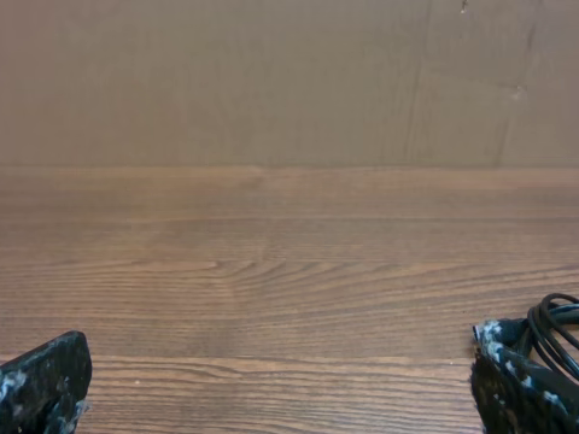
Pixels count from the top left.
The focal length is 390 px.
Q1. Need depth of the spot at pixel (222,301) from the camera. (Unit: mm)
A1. ~356 mm

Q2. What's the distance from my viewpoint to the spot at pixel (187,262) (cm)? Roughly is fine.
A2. ~41 cm

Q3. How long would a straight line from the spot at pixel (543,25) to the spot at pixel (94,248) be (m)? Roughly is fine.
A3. ~0.64 m

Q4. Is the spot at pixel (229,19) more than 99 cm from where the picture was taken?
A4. No

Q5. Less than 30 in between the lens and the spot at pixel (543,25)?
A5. Yes

